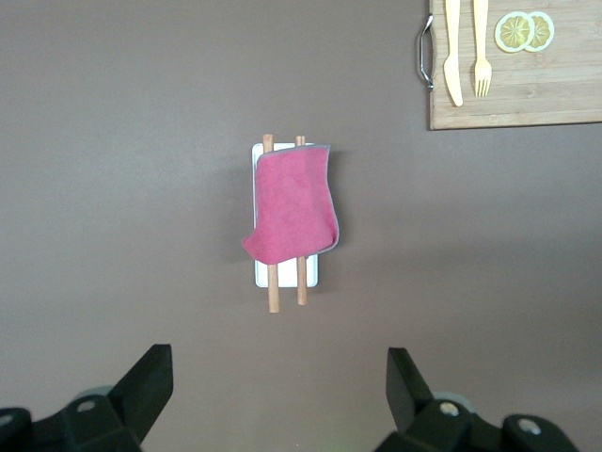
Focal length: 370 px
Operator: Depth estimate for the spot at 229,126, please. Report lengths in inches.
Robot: Approximately 23.5 in
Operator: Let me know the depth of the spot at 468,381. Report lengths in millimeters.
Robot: Approximately 657 mm
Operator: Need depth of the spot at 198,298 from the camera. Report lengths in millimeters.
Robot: Approximately 632 mm
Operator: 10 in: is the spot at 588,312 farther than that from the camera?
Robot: Yes
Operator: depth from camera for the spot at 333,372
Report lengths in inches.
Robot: Approximately 25.7 in
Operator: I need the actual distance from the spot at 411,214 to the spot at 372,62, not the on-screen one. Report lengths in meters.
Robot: Approximately 0.256 m
